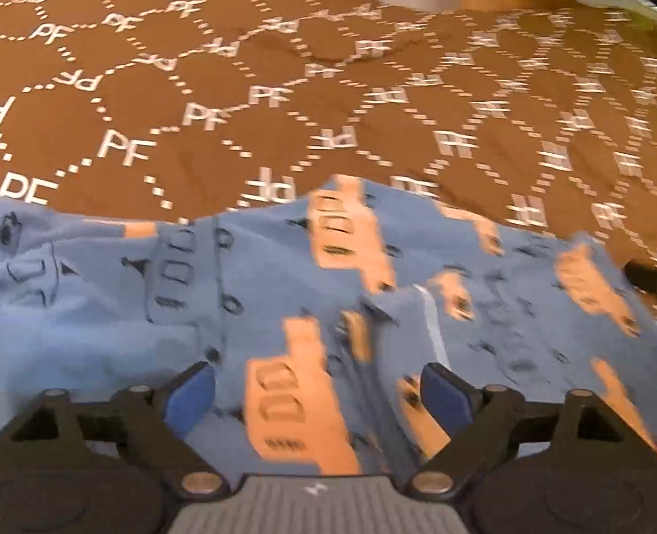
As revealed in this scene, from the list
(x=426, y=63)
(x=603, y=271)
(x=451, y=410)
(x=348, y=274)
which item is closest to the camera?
(x=451, y=410)

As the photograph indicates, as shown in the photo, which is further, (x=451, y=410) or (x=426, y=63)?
(x=426, y=63)

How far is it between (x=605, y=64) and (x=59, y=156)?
56.5 centimetres

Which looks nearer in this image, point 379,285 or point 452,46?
point 379,285

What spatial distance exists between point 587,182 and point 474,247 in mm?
165

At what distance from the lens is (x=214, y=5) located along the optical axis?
1.039 feet

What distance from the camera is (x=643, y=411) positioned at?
16.6cm

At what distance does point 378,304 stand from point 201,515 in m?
0.151

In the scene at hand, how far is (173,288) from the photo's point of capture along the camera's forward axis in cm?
17.6

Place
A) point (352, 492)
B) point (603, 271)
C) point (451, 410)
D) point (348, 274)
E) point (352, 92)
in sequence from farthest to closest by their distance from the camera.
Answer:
point (352, 92) → point (603, 271) → point (348, 274) → point (451, 410) → point (352, 492)

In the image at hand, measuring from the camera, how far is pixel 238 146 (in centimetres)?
25.6

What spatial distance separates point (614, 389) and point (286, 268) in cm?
20.4

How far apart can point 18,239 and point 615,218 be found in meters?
0.420

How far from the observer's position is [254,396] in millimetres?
163

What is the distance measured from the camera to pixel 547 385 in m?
0.178

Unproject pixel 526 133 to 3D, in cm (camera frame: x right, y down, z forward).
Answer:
(17.5, -11.8, 30.4)

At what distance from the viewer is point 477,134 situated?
29.7 cm

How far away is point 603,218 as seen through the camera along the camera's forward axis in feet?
0.932

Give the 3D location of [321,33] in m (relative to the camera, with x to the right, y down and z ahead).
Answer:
(-0.006, -0.237, 0.351)

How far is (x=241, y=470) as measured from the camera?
0.455 ft

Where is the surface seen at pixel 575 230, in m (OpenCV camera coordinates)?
(0.204, -0.031, 0.279)

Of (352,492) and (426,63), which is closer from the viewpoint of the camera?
(352,492)

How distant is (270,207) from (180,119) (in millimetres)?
96
